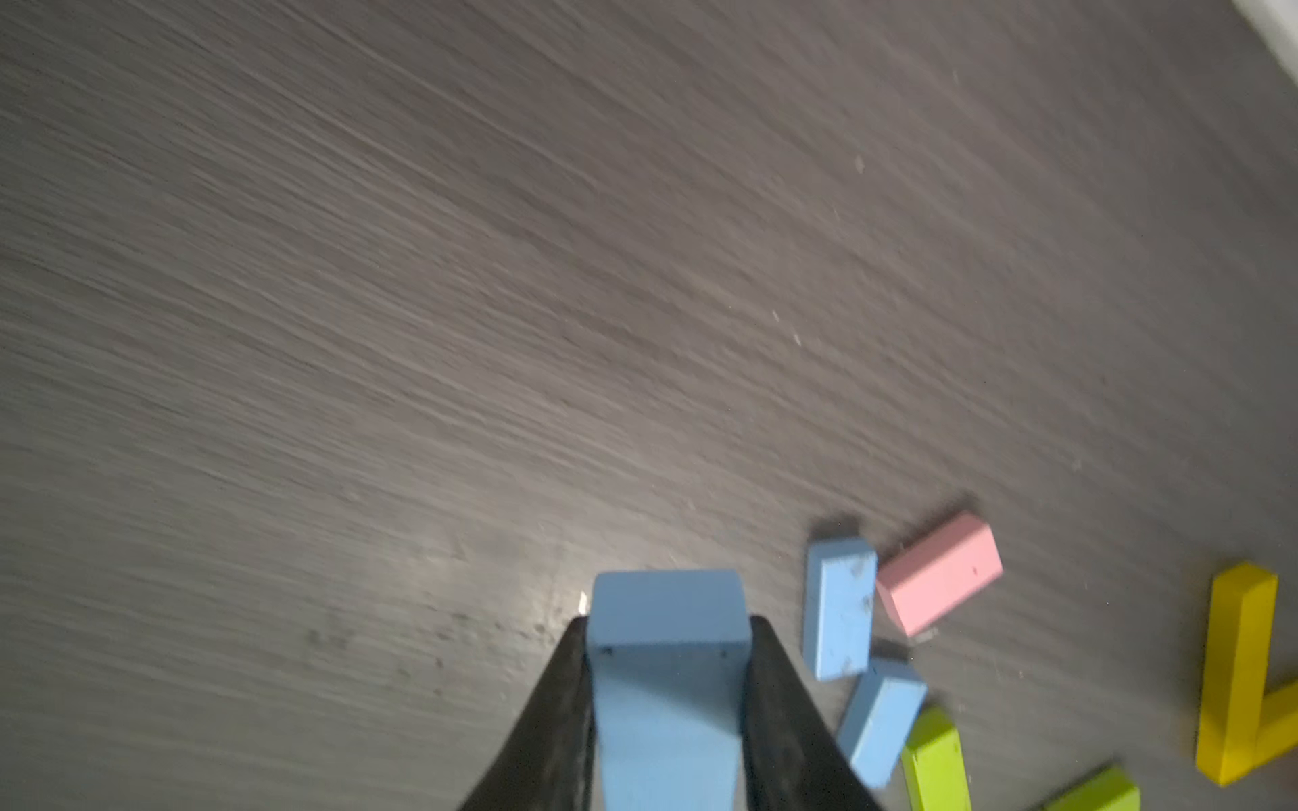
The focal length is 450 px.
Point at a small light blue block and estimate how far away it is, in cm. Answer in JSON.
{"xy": [835, 615], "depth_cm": 21.0}
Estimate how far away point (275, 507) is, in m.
0.166
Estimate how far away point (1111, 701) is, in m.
0.291
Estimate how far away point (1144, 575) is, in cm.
27.6
